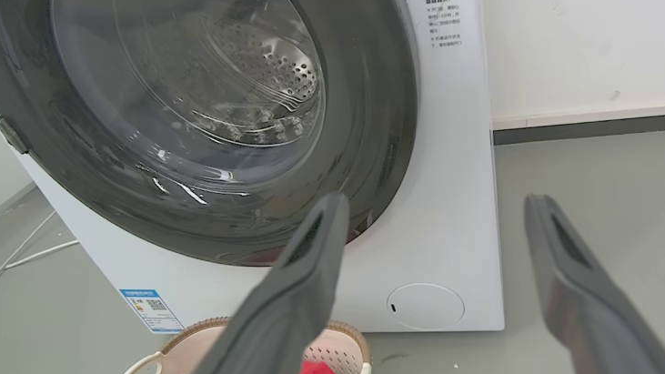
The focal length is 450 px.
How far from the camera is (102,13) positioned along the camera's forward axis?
538 millimetres

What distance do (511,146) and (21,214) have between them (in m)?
1.36

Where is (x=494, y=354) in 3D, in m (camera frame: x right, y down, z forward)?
(0.241, 0.254, 0.648)

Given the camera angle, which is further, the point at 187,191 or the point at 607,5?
the point at 607,5

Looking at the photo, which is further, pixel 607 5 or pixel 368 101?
pixel 607 5

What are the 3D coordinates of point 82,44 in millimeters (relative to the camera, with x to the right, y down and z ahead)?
(-274, -160, 560)

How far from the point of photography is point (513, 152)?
3.455 ft

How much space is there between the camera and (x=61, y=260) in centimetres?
122.1

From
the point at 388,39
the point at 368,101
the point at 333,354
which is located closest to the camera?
the point at 388,39

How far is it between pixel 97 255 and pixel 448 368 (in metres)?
0.55

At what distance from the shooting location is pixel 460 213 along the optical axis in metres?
0.53

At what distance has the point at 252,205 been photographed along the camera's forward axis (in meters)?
0.57

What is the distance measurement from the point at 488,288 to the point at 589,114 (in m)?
0.63

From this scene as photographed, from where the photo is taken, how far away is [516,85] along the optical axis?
98.6 centimetres

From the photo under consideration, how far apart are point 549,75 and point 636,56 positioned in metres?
0.19

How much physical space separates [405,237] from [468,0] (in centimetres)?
30.1

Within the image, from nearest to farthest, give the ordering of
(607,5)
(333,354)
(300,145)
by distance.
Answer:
(300,145) < (333,354) < (607,5)

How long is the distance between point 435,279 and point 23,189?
1.30 m

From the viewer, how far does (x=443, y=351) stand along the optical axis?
0.68m

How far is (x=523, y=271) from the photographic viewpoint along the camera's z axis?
0.75m

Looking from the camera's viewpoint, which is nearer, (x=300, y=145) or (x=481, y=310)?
(x=300, y=145)

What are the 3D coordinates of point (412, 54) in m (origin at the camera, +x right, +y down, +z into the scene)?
(0.069, -0.117, 0.388)

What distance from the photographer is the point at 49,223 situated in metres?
1.39
